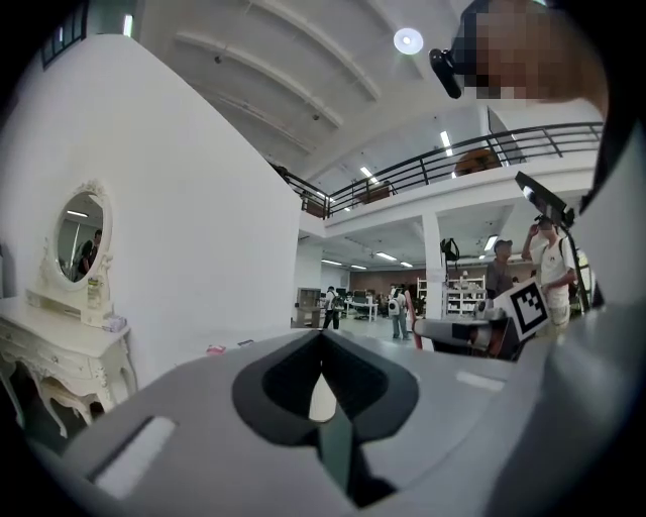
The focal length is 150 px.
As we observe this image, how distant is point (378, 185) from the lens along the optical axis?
3257 mm

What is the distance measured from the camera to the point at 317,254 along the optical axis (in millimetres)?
5101

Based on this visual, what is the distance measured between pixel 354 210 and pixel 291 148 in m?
4.191

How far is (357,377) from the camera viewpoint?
6.8 centimetres

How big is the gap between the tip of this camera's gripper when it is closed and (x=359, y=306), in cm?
603.2

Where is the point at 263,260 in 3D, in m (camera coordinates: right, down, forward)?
(-0.481, 0.019, 1.227)

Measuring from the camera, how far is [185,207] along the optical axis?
0.828 meters

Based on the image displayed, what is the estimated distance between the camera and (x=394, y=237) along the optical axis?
408.3 centimetres

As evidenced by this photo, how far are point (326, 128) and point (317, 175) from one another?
168.1cm

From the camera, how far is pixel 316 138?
4725 millimetres

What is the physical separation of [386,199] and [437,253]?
4.394 ft

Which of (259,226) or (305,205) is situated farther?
(305,205)

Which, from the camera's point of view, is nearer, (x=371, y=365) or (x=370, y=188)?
(x=371, y=365)

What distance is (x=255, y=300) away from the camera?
114.5cm

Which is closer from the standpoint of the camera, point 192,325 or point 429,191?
point 192,325

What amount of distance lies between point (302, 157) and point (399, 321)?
6.839 m

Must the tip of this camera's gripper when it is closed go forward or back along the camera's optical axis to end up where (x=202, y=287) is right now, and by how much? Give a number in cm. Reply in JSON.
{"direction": "forward", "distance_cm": 77.6}

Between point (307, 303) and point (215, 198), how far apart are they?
161.44 inches

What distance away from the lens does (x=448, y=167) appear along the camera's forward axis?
7.773 feet

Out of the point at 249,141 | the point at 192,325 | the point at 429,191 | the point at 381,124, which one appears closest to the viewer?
the point at 192,325

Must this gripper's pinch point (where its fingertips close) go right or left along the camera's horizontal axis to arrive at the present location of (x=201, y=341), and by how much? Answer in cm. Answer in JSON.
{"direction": "left", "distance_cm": 73.0}

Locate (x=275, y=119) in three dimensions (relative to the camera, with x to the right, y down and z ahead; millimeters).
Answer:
(-1546, -4612, 3929)

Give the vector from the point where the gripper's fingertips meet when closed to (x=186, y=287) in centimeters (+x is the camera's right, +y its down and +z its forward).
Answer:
(-90.9, 14.4, 70.0)

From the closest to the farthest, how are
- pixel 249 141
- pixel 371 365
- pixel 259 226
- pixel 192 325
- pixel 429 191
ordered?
pixel 371 365
pixel 192 325
pixel 259 226
pixel 429 191
pixel 249 141

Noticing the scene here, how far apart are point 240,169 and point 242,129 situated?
17.180 feet

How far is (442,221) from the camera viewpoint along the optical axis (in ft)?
8.843

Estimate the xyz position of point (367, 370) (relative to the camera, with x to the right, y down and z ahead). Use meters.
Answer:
(0.023, 0.055, 0.062)
